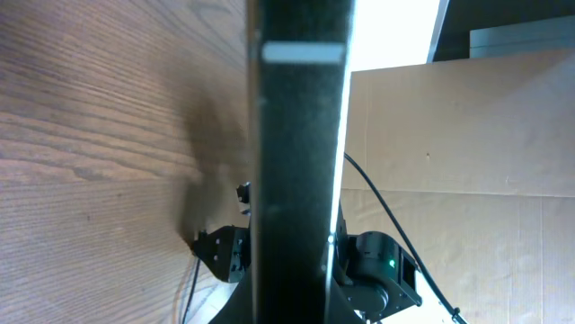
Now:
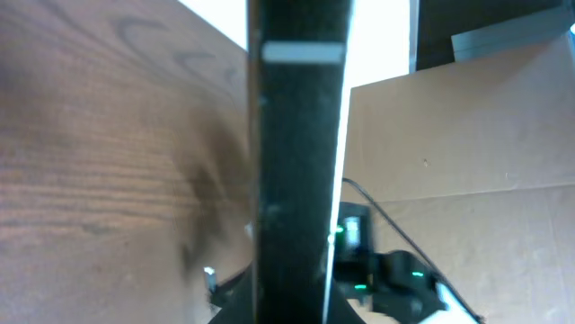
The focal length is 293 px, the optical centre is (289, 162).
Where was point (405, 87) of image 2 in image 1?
[416, 78]
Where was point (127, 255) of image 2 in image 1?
[119, 206]
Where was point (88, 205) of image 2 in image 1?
[82, 148]
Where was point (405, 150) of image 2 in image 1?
[409, 142]
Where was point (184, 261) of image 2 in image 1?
[177, 220]
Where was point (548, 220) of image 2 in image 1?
[540, 228]
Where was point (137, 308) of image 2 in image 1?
[125, 262]
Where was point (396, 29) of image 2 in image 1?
[424, 11]
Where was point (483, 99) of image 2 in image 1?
[497, 100]
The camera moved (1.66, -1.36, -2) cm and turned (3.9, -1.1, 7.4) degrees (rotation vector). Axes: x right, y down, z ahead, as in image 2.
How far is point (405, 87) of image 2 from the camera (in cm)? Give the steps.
Same point in image 1: (416, 78)
Lens distortion: small
Corrected for the turn = (416, 78) rotated by (-3.9, 1.1, -7.4) degrees = (410, 83)
Shift in x = 410 - 405 = 5 px, too small to triangulate
Depth by eye ≈ 95.5 cm
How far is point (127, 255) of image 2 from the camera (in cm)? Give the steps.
Same point in image 1: (119, 206)
Lens distortion: small
Corrected for the turn = (119, 206) rotated by (-3.9, 1.1, -7.4) degrees = (132, 247)
Shift in y = 247 - 255 = -8 px, too small to triangulate
Depth by eye ≈ 32.9 cm
